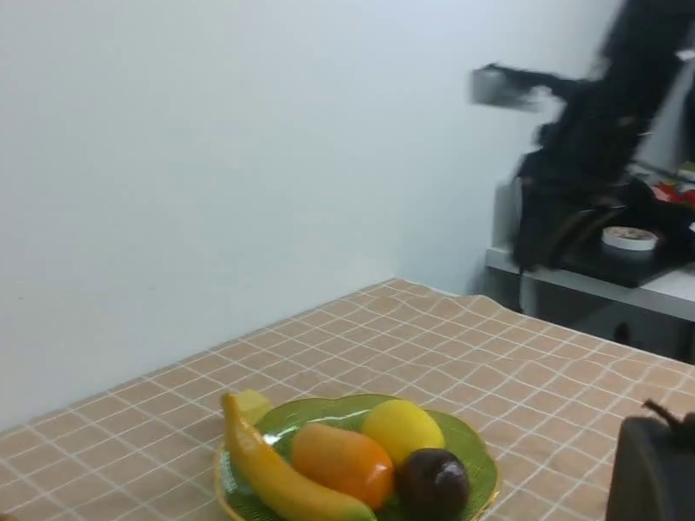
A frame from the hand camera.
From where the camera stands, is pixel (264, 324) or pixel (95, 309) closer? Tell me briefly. Should be pixel (95, 309).
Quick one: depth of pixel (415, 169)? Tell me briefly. The camera is 122.9 cm from pixel (415, 169).
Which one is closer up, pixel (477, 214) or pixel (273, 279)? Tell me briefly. Pretty sure it's pixel (273, 279).
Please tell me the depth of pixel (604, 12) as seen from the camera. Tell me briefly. Approximately 156.6 cm.
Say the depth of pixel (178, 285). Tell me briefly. Maybe 94.3 cm.
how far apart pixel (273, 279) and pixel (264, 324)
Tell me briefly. Estimated: 6.3 cm.
